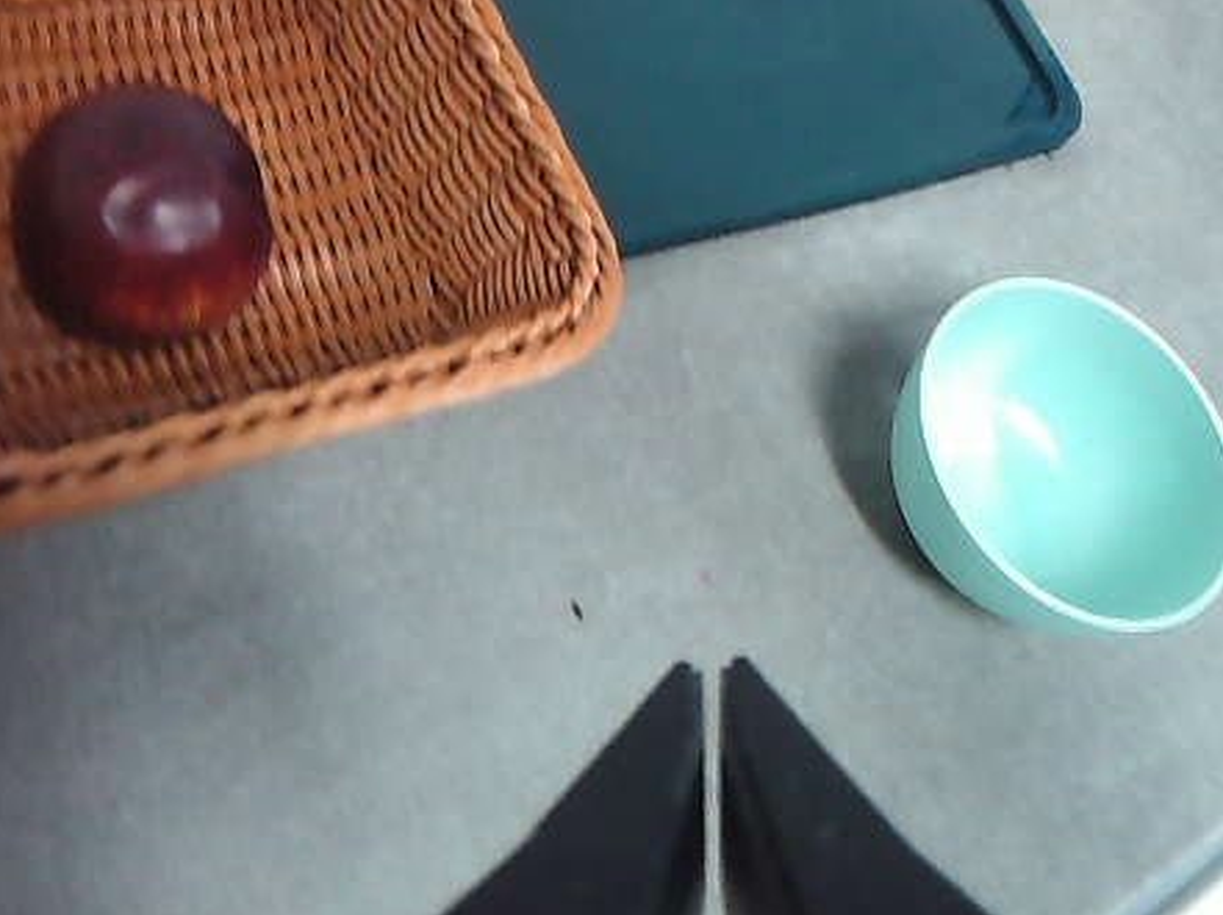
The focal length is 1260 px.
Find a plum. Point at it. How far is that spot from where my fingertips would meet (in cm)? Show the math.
Where the fingertips would meet: at (724, 697), depth ≈ 12.3 cm
Plum: at (145, 209), depth ≈ 30.4 cm
Ahead = object depth − fingertip depth = 30.4 − 12.3 = 18.1 cm
Right of the fingertips ≈ -13.8 cm
Down from the fingertips ≈ -7.4 cm
Straight-line distance = √(ahead² + right² + down²) = √(18.1² + (-13.8)² + (-7.4)²) = 23.9 cm
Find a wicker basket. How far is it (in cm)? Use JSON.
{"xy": [428, 170], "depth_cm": 38.7}
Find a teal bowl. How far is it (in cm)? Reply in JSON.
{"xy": [1071, 458], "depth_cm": 46.0}
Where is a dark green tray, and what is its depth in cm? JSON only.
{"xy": [750, 34], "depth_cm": 50.2}
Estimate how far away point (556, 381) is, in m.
0.40
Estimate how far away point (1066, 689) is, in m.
0.43
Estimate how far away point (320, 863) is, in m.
0.32
